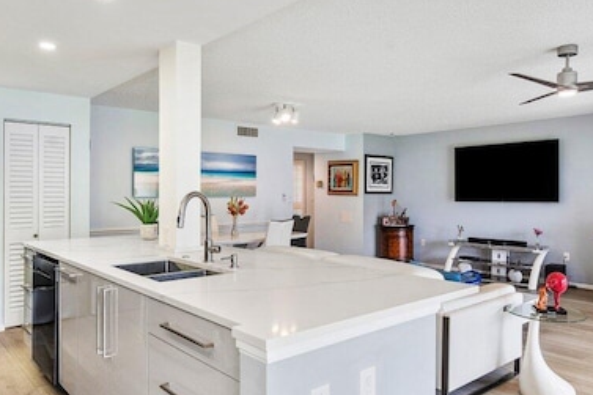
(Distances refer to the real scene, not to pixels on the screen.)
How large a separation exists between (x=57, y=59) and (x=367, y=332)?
3260mm

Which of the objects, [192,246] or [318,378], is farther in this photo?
[192,246]

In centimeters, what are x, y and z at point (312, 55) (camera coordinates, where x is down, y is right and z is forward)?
(-113, 12, 372)

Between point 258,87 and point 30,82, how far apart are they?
7.00 ft

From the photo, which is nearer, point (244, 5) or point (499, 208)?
point (244, 5)

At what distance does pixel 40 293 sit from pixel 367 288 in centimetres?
230

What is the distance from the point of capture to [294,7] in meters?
2.76

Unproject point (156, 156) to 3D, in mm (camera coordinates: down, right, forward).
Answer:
(-531, -1833, 6017)

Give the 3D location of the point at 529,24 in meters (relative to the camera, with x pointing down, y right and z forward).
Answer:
(-1.08, 1.45, 2.96)

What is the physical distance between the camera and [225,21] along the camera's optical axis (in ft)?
9.28

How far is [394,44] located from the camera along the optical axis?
3.42 m

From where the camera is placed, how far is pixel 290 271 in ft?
7.72

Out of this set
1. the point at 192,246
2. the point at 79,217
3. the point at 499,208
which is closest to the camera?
the point at 192,246

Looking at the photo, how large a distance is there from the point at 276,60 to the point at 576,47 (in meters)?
2.22

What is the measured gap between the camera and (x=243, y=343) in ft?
4.33

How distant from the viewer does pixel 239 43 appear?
11.1 feet

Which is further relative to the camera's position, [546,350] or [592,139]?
[592,139]

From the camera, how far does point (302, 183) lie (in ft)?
32.6

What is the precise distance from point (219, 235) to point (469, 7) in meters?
4.68

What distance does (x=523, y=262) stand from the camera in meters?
6.93

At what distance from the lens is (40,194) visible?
14.8ft

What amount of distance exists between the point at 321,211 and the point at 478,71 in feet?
17.5

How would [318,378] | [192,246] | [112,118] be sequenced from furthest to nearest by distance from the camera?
[112,118] > [192,246] > [318,378]
